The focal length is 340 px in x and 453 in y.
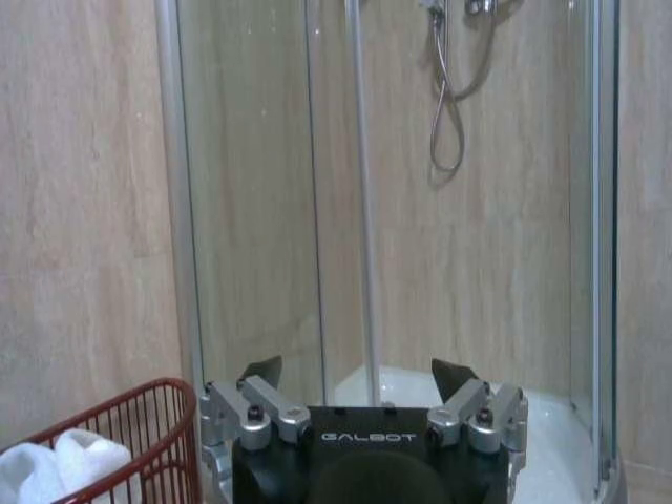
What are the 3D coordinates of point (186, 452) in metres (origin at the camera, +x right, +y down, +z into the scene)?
(-0.257, 0.244, 0.557)

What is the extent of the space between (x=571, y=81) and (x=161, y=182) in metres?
1.202

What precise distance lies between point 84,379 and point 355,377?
3.105 feet

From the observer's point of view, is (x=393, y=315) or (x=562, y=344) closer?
(x=562, y=344)

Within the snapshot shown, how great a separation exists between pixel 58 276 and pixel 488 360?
1.238 metres

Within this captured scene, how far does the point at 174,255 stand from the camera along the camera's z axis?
0.779 meters

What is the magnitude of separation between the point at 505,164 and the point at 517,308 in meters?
0.374

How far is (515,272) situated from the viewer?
46.22 inches

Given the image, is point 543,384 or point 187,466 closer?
point 187,466

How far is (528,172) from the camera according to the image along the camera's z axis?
1141mm

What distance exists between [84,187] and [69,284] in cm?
13.7

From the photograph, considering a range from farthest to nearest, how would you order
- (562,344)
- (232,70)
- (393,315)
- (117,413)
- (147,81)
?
(393,315) > (562,344) > (232,70) > (147,81) > (117,413)

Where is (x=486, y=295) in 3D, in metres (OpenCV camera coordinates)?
(0.518, 0.111, 1.226)

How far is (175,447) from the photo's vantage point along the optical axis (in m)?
0.529

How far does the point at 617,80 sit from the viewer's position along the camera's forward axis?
71.8cm

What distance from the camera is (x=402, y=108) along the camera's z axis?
1.354 m

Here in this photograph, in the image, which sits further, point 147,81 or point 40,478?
point 147,81

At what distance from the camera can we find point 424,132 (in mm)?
1314

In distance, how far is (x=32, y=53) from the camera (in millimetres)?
582

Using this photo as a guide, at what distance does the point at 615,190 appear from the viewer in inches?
28.75

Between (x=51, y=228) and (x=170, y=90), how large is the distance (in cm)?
32.3

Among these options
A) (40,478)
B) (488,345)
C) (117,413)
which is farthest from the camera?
(488,345)

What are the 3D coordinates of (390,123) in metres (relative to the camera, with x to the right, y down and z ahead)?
(0.193, -0.397, 1.383)
